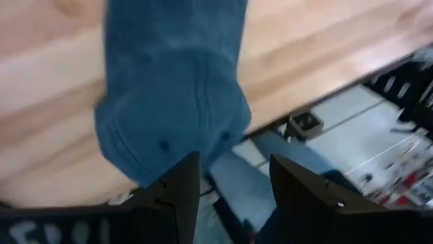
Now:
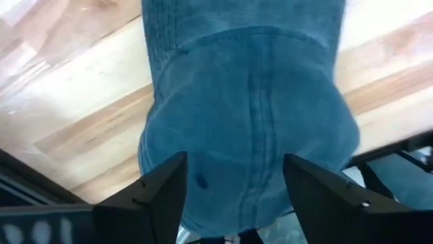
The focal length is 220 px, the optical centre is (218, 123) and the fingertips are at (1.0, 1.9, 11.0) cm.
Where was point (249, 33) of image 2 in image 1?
[196, 53]
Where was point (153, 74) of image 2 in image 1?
[108, 71]
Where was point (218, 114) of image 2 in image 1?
[177, 100]
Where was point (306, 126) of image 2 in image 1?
[228, 107]
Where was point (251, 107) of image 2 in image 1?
[196, 97]
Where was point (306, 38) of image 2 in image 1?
[224, 56]
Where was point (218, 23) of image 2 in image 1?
[174, 44]
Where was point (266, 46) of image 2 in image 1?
[205, 61]
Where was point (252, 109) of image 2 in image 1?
[197, 98]
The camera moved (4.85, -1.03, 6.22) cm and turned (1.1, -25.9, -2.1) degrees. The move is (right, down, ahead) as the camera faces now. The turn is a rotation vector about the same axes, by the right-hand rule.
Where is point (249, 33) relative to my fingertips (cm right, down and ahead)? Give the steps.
Same point in image 1: (196, 53)
Lens distortion: small
Corrected for the turn = (196, 53) rotated by (-1.1, 25.9, 2.1) degrees = (301, 55)
Shift in x = 301 - 249 = 52 px
Pixels from centre = 301 - 218 = 83 px
Depth = (focal length · move right - pixels from centre · move ahead) / shift = (220 · 4.85 - 83 · 6.22) / 52 = (1067 - 516.26) / 52 = 550.74 / 52 = 10.6 cm
Right of the camera = (x - centre x) · depth / focal length = (249 - 218) · 10.6 / 220 = 1.5 cm
Down from the camera = (y - centre y) · depth / focal length = (33 - 123) · 10.6 / 220 = -4.3 cm
From the fingertips = (right, down, depth) - fingertips = (1.5, -4.3, 10.6) - (1.0, 1.9, 11.0) = (0.5, -6.2, -0.4) cm
If I closed now, would that point be between the fingertips? no
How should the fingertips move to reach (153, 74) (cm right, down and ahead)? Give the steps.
Same point in image 1: (108, 71)
Lens distortion: small
Corrected for the turn = (108, 71) rotated by (-1.1, 25.9, 2.1) degrees = (217, 79)
Shift in x = 217 - 153 = 64 px
Pixels from centre = 217 - 218 = -1 px
Depth = (focal length · move right - pixels from centre · move ahead) / shift = (220 · 4.85 - (-1) · 6.22) / 64 = (1067 - (-6.22)) / 64 = 1073.22 / 64 = 16.8 cm
Right of the camera = (x - centre x) · depth / focal length = (153 - 218) · 16.8 / 220 = -5.0 cm
Down from the camera = (y - centre y) · depth / focal length = (74 - 123) · 16.8 / 220 = -3.7 cm
From the fingertips = (right, down, depth) - fingertips = (-5.0, -3.7, 16.8) - (1.0, 1.9, 11.0) = (-6.0, -5.6, 5.8) cm
If I closed now, would that point be between the fingertips? no
